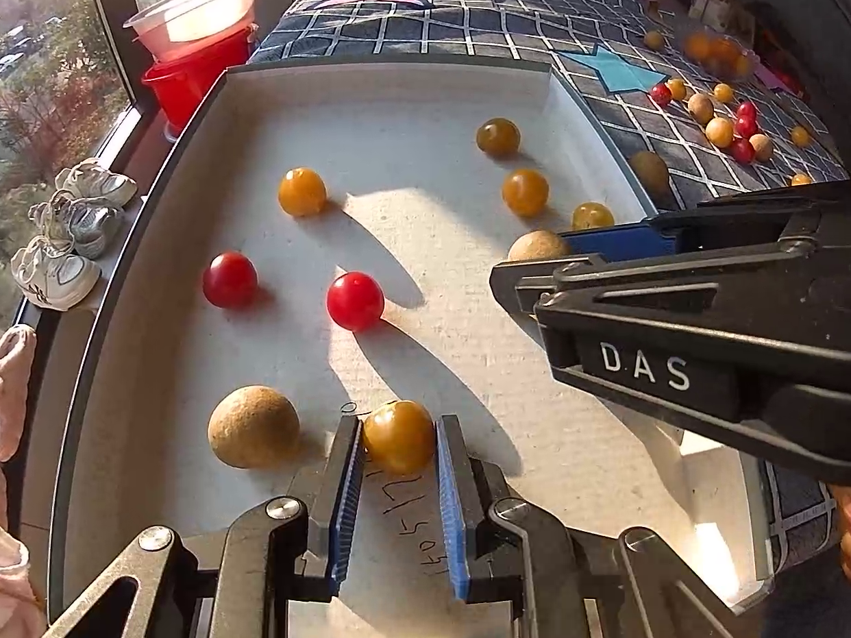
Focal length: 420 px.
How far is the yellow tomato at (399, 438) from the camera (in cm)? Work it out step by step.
True span: about 2.2 cm
Edge pixels: (399, 399), (399, 475)
Apparent span = 475 - 399 = 76 px
Depth = focal length * true span / apparent span = 420 * 2.2 / 76 = 12.2 cm
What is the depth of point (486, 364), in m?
0.144
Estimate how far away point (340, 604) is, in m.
0.101
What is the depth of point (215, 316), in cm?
15.4
